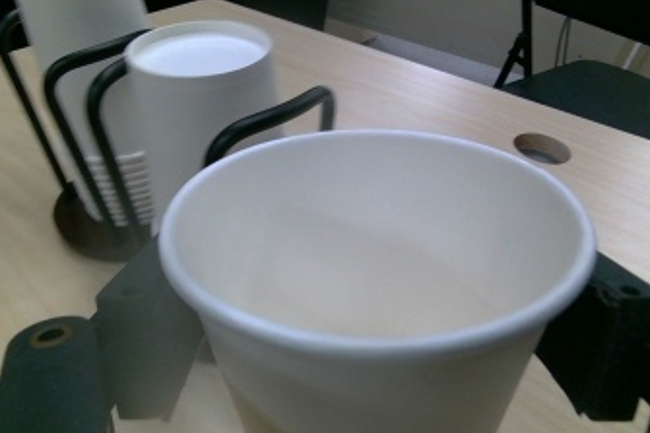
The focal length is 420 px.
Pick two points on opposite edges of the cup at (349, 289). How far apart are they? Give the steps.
Actual size ≈ 5.5 cm
Edges: (175, 289), (581, 289)
Size in the image = 581 - 175 = 406 px
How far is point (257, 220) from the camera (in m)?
0.087
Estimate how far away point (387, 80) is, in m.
0.462
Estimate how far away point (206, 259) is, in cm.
7.6
